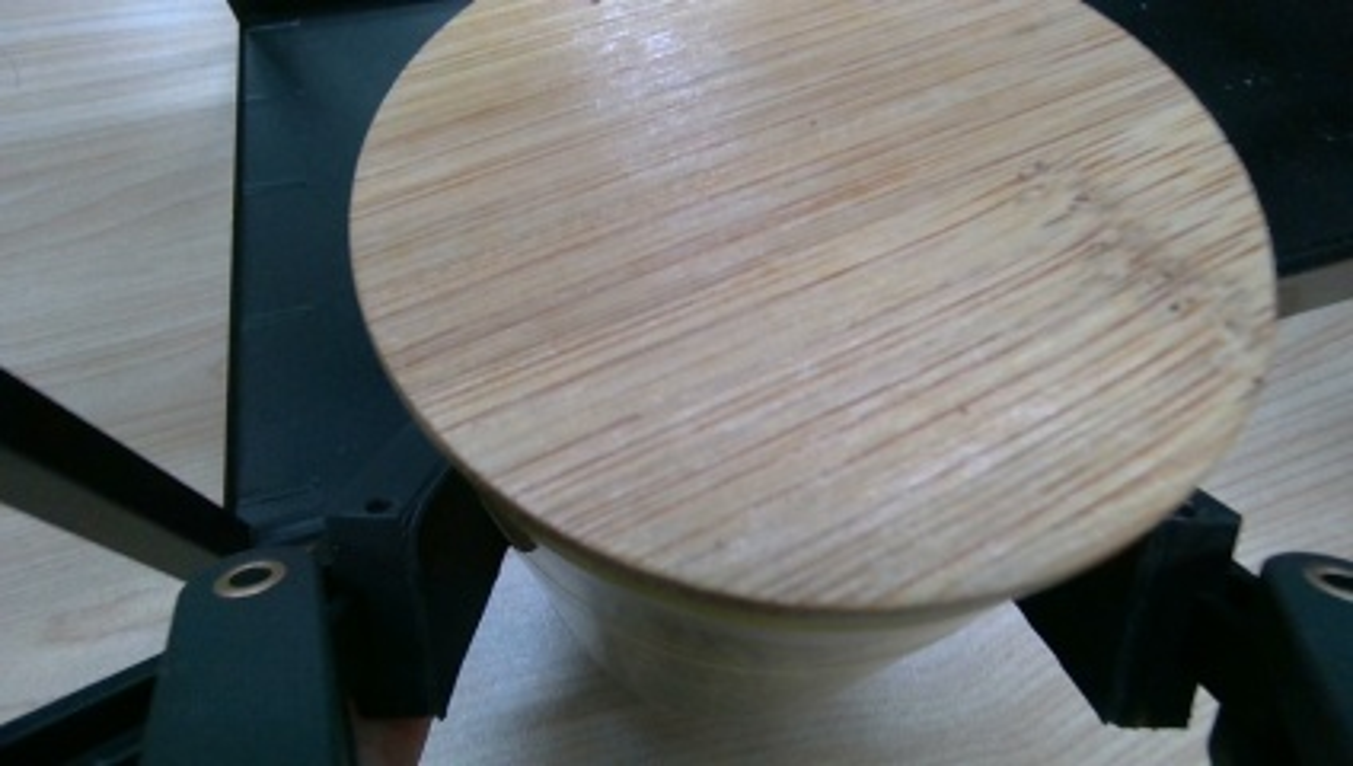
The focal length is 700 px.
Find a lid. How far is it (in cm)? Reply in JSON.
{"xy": [815, 272], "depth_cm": 5.7}
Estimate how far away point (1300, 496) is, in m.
0.16
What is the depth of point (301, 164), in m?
0.19
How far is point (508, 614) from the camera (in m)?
0.14
